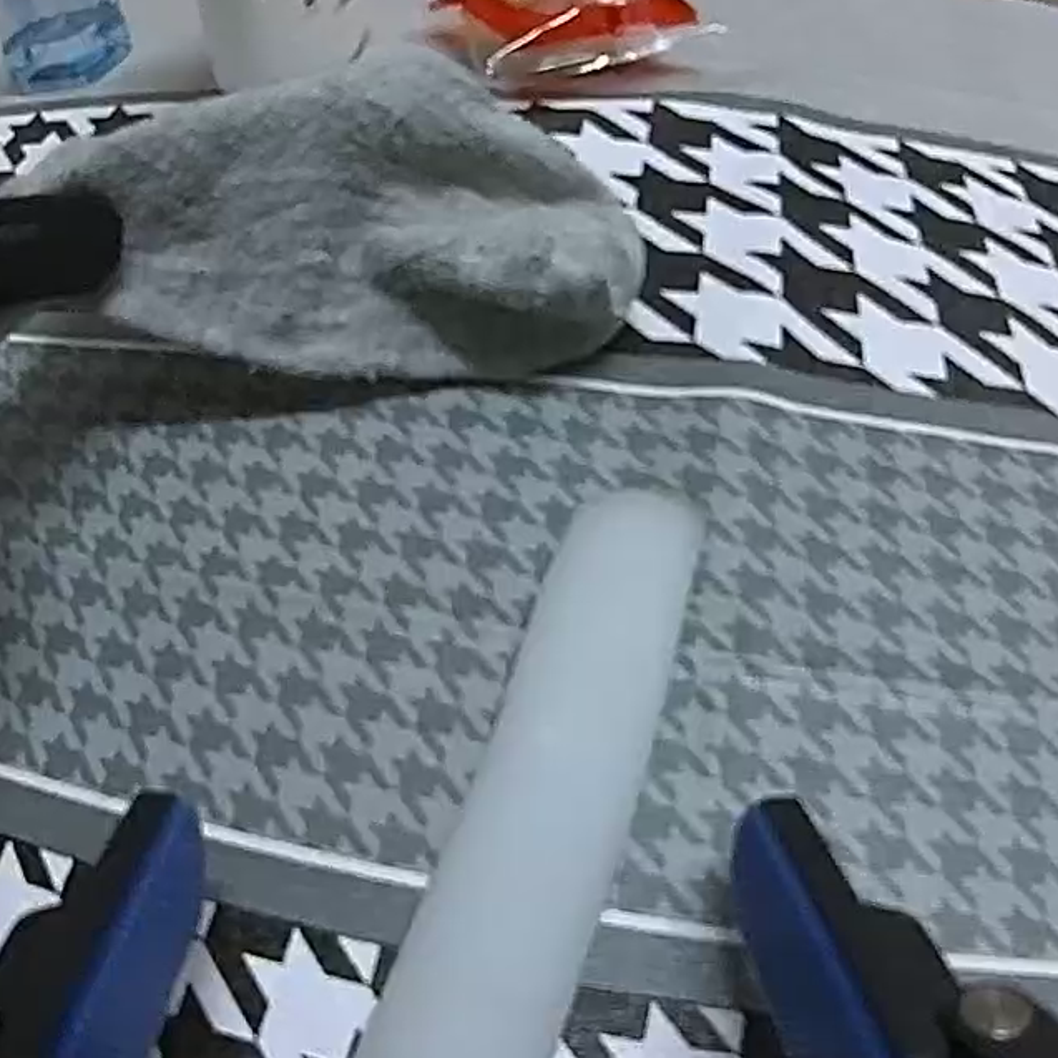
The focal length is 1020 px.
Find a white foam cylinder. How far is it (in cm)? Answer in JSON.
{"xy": [459, 1040], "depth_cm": 11.2}
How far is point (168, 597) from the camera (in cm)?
17.3
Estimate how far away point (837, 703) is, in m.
0.15
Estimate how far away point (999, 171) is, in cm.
24.8
